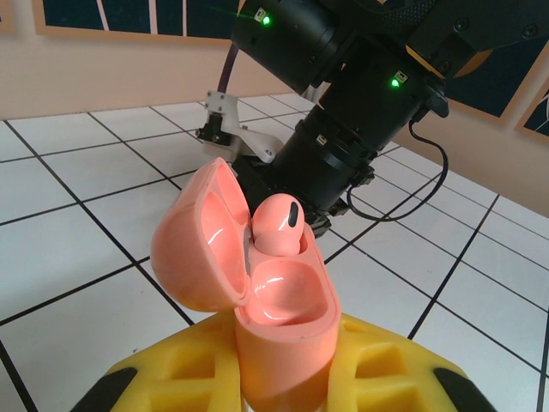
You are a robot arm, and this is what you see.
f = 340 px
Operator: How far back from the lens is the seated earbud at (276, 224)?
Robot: 8.9 centimetres
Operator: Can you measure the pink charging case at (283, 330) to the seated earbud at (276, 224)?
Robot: 3.3 centimetres
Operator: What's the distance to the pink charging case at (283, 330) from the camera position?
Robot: 6.1 centimetres
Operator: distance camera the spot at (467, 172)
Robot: 68.8 centimetres
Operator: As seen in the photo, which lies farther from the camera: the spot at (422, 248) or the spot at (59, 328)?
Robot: the spot at (422, 248)
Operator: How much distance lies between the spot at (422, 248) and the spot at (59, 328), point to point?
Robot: 37.1 centimetres
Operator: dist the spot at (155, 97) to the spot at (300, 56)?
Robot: 42.5 centimetres
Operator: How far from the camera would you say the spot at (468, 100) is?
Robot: 65.7 centimetres
